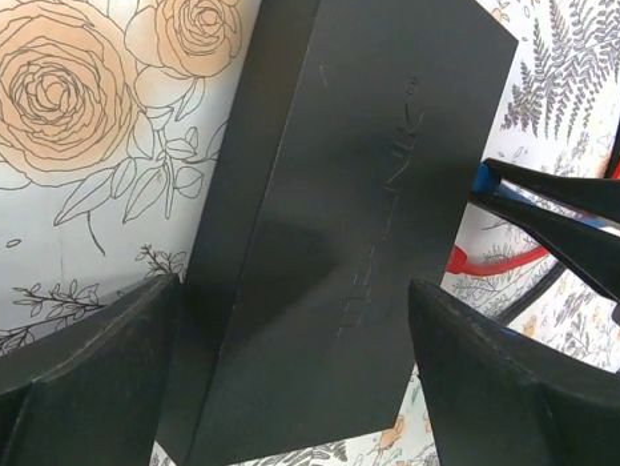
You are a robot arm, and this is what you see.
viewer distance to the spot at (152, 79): 131 mm
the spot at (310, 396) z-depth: 169 mm
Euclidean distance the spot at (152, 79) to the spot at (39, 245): 49 mm
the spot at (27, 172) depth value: 117 mm
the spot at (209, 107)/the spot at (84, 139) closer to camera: the spot at (84, 139)
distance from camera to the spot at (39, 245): 123 mm
